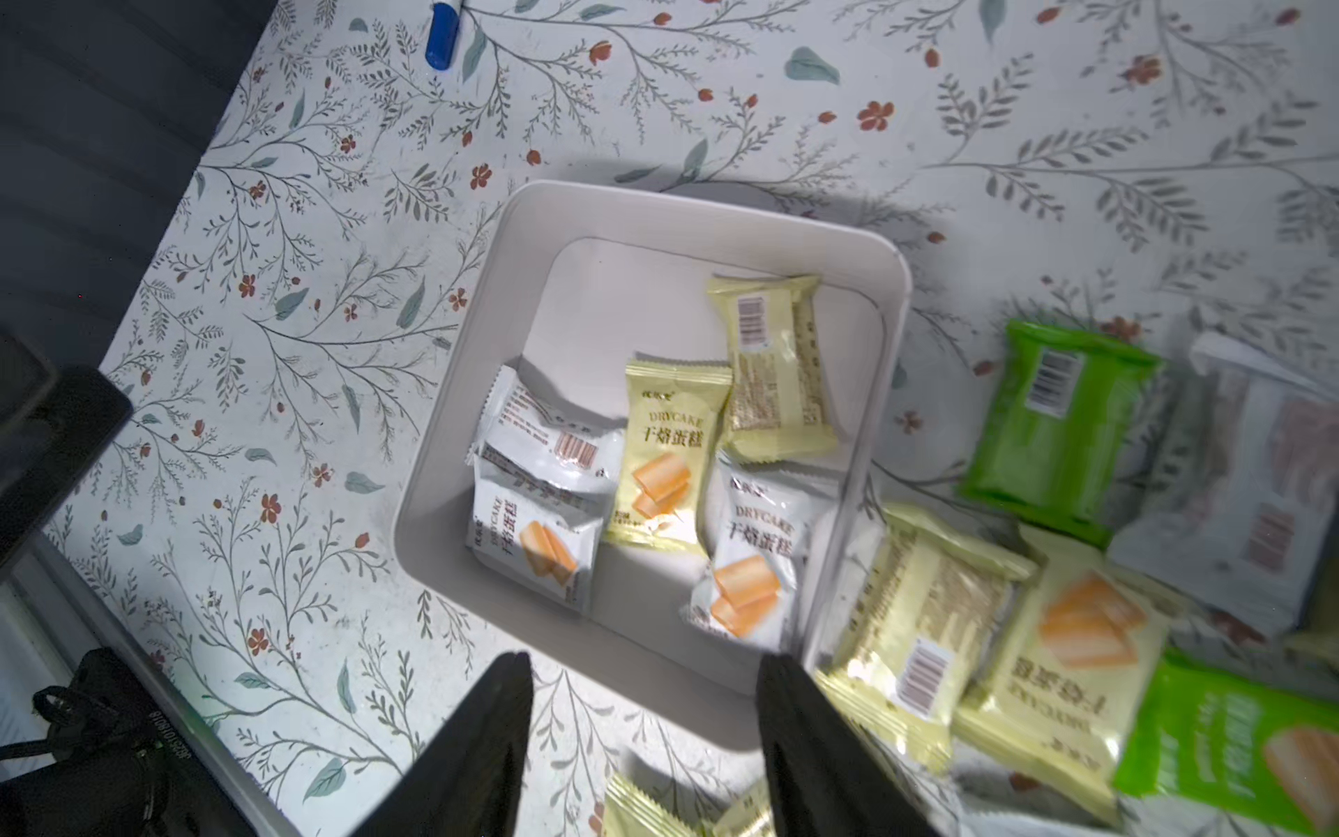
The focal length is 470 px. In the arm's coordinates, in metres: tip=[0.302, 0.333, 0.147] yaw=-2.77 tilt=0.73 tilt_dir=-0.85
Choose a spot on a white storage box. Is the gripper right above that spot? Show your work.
White storage box: at (449, 463)
Spot straight below the gripper: (728, 596)
Offset right in the image ≈ -0.142 m
Offset up in the image ≈ 0.055 m
Image right, in the arm's axes = (cos(yaw), sin(yaw)) = (cos(-2.77), sin(-2.77)) = (-0.932, -0.363)
Image up, in the arm's axes = (-sin(yaw), cos(yaw)) = (0.363, -0.932)
Move = offset right × image right + offset up × image up = -0.142 × (-0.932, -0.363) + 0.055 × (0.363, -0.932) = (0.152, 0.000) m
Target = tip + move = (0.302, 0.333) + (0.152, 0.000) = (0.454, 0.333) m
Length of the move = √(0.152² + 0.000²) = 0.152 m
Lined up (within 0.02 m)? 0.152 ≥ 0.02, so no
